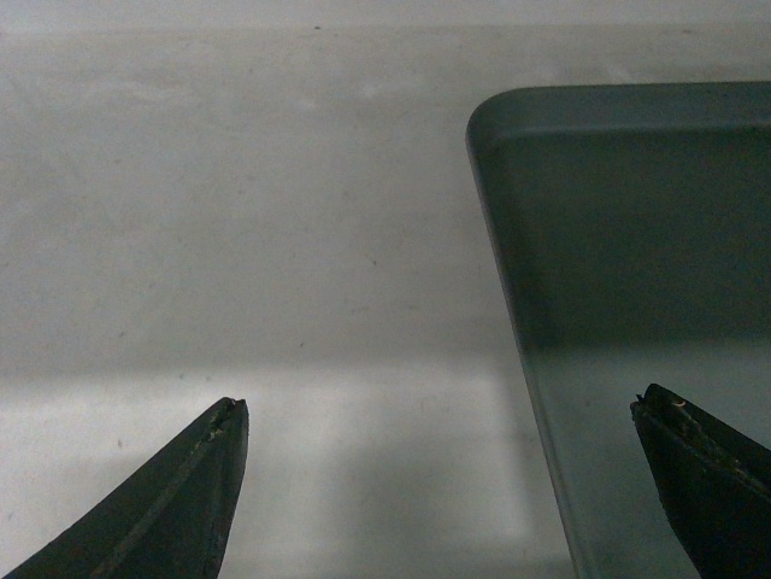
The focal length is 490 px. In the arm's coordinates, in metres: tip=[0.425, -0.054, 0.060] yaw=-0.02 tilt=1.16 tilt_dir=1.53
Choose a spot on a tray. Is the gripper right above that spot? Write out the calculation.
Tray: pixel (624, 193)
Going straight down, the gripper lands at: (424, 457)
Gap right in the image ≈ 0.083 m
Gap up in the image ≈ 0.100 m
Image right, in the arm's axes = (cos(yaw), sin(yaw)) = (cos(-0.02), sin(-0.02)) = (1.000, -0.020)
Image up, in the arm's axes = (-sin(yaw), cos(yaw)) = (0.020, 1.000)
Move = gap right × image right + gap up × image up = 0.083 × (1.000, -0.020) + 0.100 × (0.020, 1.000) = (0.085, 0.098) m
Target = tip + move = (0.425, -0.054) + (0.085, 0.098) = (0.510, 0.044) m
Distance to move = √(0.085² + 0.098²) = 0.130 m
Lined up (within 0.02 m)? 0.130 ≥ 0.02, so no
